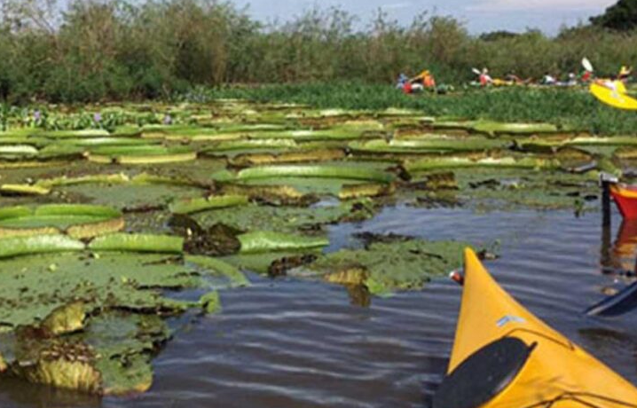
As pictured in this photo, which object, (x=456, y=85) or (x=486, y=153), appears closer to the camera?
(x=486, y=153)

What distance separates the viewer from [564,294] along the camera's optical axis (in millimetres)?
5068

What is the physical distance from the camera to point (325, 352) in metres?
4.07

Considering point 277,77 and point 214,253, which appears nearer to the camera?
point 214,253

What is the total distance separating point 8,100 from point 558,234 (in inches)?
515

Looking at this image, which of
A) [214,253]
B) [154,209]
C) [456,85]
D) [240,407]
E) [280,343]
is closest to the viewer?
[240,407]

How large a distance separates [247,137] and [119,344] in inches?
296

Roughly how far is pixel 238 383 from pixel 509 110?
1263 centimetres

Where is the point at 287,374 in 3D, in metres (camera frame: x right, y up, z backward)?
(-0.13, -0.73, -3.81)

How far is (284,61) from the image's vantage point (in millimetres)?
25729

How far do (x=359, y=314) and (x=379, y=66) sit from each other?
2225 centimetres

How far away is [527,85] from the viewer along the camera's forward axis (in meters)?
25.3

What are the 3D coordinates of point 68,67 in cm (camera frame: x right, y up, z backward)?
(-521, 284, -1860)

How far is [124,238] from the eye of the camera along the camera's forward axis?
525 cm

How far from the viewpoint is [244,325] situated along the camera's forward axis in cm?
439

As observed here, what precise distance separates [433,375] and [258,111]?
41.7 feet

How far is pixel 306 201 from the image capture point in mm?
7219

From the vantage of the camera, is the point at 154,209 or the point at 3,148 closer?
the point at 154,209

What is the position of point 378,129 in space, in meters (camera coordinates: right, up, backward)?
(0.85, 1.05, -12.56)

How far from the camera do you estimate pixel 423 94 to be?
21050 mm

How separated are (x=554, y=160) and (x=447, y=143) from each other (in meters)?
1.34

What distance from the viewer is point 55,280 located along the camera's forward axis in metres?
4.78

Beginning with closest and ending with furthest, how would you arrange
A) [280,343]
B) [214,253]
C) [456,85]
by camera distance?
1. [280,343]
2. [214,253]
3. [456,85]
